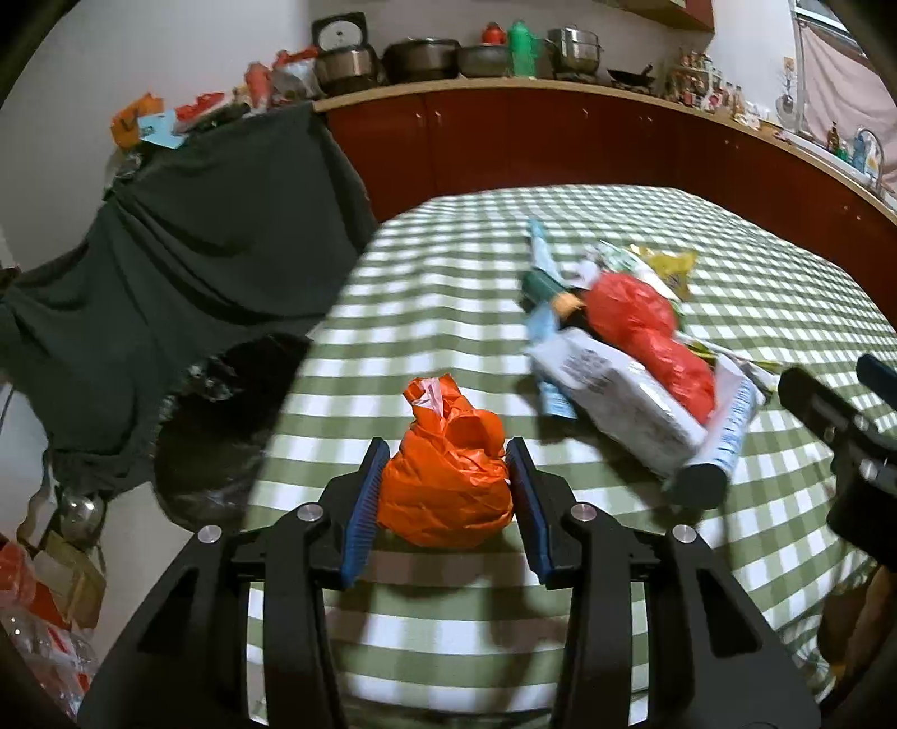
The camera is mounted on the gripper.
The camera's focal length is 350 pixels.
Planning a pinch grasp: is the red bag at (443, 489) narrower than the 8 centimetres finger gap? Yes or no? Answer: Yes.
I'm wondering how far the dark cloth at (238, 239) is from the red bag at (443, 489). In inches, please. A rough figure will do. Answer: Estimated: 53 inches.
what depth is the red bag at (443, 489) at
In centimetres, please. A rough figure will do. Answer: The red bag at (443, 489) sits about 9 centimetres away.
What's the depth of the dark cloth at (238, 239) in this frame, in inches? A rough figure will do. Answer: 42 inches.
